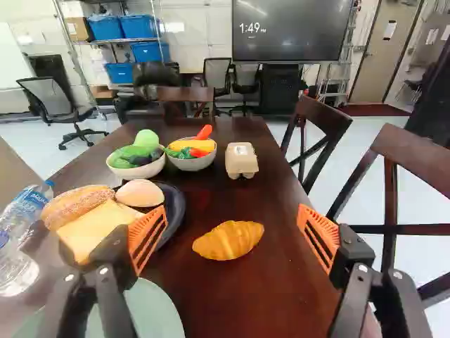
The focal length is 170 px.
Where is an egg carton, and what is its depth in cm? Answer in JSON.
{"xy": [240, 160], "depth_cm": 47.6}
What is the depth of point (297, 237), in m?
0.34
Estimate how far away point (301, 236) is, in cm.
34.5
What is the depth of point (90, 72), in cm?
279.6
